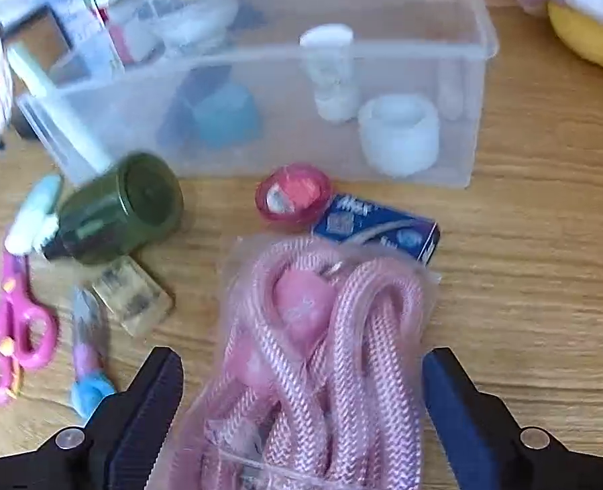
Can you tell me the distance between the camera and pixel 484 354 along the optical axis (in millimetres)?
133

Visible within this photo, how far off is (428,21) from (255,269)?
9.06 inches

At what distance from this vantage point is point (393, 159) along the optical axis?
0.600 ft

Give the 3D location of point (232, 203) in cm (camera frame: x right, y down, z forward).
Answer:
(-3.5, -2.1, 21.0)

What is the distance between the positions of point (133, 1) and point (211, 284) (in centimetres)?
33.4

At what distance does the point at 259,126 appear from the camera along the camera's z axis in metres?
0.187

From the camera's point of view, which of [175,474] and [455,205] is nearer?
[175,474]

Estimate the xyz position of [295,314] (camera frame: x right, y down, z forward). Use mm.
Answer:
(-2, 22, 130)

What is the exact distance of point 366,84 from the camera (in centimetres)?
15.4

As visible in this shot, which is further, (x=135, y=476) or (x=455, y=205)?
(x=455, y=205)

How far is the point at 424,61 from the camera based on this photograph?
0.138m

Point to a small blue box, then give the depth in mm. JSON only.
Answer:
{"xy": [377, 226], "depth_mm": 170}

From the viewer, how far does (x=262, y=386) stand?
118 mm

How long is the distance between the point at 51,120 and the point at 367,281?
0.692 feet

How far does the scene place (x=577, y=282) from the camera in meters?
0.140

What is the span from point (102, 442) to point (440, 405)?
78 millimetres

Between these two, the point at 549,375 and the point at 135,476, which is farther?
the point at 549,375

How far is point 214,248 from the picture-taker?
7.60 inches

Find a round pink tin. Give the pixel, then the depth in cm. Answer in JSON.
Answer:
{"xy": [294, 196], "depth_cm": 18.7}

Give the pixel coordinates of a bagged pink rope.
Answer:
(314, 397)

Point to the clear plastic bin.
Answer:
[468,28]

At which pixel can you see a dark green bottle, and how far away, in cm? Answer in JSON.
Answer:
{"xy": [119, 212], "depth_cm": 16.1}
